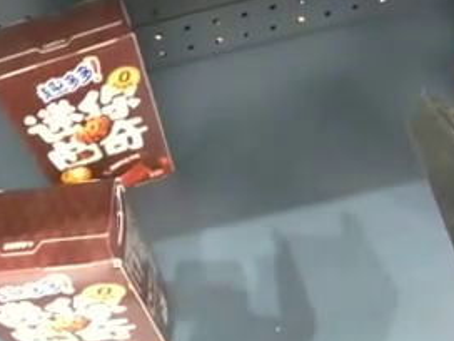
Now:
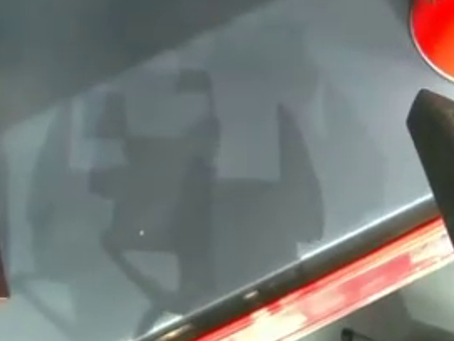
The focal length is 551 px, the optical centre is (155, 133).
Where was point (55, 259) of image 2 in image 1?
[210, 332]
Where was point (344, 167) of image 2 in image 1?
[441, 316]
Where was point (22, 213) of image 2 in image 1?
[190, 293]
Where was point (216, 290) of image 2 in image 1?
out of view
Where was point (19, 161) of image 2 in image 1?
[194, 256]
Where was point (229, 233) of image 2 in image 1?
out of view
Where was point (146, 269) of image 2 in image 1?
out of view
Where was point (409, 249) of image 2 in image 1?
out of view
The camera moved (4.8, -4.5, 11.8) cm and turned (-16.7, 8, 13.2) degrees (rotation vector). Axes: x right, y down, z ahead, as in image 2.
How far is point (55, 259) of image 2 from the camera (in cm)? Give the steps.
In image 1: (210, 332)
Lens distortion: small
Without the rotation = (210, 332) rotated by (16.7, -8, -13.2) degrees = (155, 156)
Shift in y = 156 - 259 = -103 px
Pixels from centre = 156 - 133 = 23 px
Depth = (focal length * move down - pixels from centre * move ahead) / shift = (551 * (-4.5) - 23 * 11.8) / (-103) = (-2479.5 - 271.4) / (-103) = -2750.9 / (-103) = 26.7 cm
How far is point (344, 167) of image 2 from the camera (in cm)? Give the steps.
In image 1: (441, 316)
Lens distortion: small
Without the rotation = (441, 316) rotated by (16.7, -8, -13.2) degrees = (355, 90)
Shift in y = 90 - 167 = -77 px
Pixels from centre = 90 - 133 = -43 px
Depth = (focal length * move down - pixels from centre * move ahead) / shift = (551 * (-4.5) - (-43) * 11.8) / (-77) = (-2479.5 - (-507.4)) / (-77) = -1972.1 / (-77) = 25.6 cm
